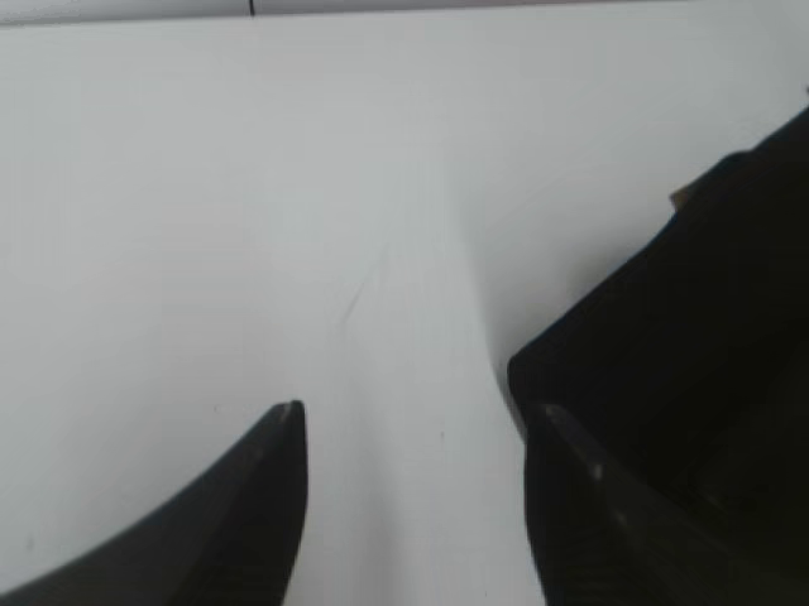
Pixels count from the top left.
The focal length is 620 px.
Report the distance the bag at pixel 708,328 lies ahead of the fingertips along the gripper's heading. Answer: 2.3 in
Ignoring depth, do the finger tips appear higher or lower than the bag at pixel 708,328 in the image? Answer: lower
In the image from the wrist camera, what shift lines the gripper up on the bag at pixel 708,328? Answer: right 3.2 in, up 0.1 in
